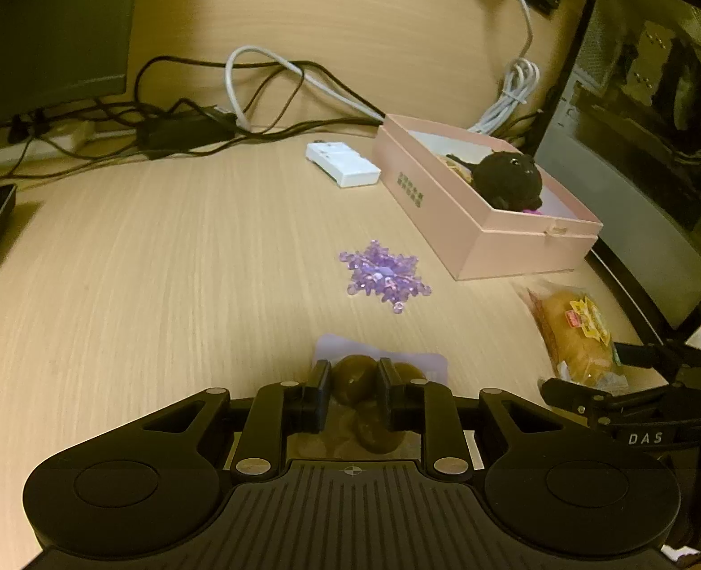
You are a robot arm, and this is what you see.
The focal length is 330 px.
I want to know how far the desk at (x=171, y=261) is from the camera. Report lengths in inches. 8.1
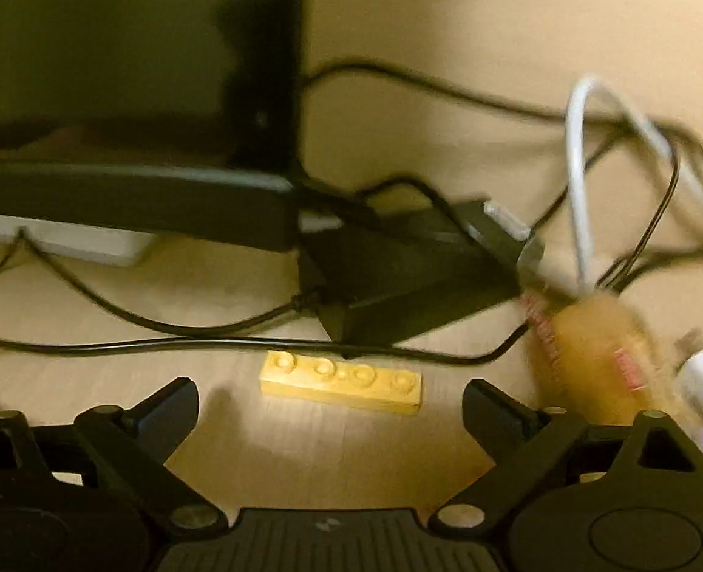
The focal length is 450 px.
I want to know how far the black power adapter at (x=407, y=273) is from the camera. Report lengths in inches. 7.0
